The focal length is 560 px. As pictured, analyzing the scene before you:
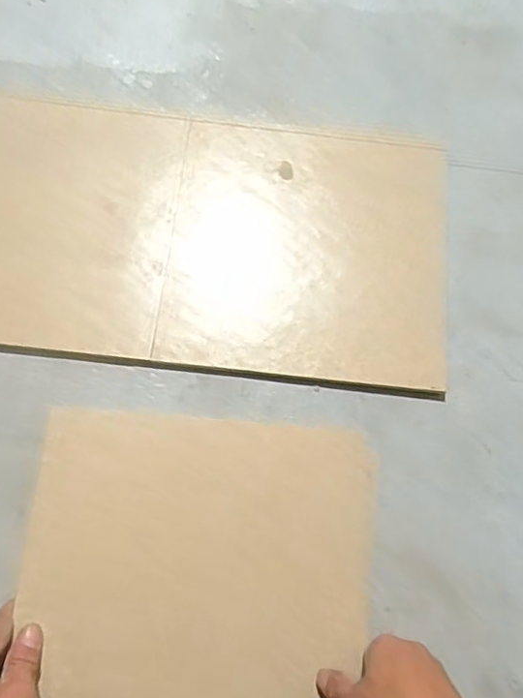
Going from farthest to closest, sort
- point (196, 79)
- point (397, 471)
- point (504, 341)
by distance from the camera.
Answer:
1. point (196, 79)
2. point (504, 341)
3. point (397, 471)

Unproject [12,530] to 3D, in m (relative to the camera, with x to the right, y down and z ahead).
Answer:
(-0.230, 0.167, 0.517)

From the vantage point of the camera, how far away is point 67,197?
23.79 inches

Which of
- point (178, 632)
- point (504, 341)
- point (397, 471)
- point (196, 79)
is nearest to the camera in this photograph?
point (178, 632)

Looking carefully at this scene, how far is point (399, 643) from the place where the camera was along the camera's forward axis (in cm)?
42.7

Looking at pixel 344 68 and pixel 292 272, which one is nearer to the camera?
pixel 292 272

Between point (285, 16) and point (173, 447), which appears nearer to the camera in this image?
point (173, 447)

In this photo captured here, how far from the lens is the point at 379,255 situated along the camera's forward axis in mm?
597

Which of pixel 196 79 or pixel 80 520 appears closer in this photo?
pixel 80 520

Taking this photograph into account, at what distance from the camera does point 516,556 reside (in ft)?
1.745

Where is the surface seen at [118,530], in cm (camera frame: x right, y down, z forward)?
(-12.9, 16.3, 50.4)

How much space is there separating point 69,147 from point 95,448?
1.111 feet

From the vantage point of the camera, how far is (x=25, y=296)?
567 millimetres

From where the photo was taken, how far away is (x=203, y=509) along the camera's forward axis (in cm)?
51.6

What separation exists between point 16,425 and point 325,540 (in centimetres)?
31.5

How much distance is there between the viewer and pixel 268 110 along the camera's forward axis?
2.177 feet

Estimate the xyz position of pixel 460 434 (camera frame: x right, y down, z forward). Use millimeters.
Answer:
(198, 85, 556)

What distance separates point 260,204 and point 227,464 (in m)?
0.285

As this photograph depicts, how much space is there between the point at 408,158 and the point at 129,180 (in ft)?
1.019

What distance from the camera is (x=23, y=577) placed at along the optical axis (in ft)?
1.555

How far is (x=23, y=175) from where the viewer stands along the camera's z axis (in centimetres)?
60.3

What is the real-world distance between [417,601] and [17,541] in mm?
370

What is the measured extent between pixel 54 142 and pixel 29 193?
0.222 feet
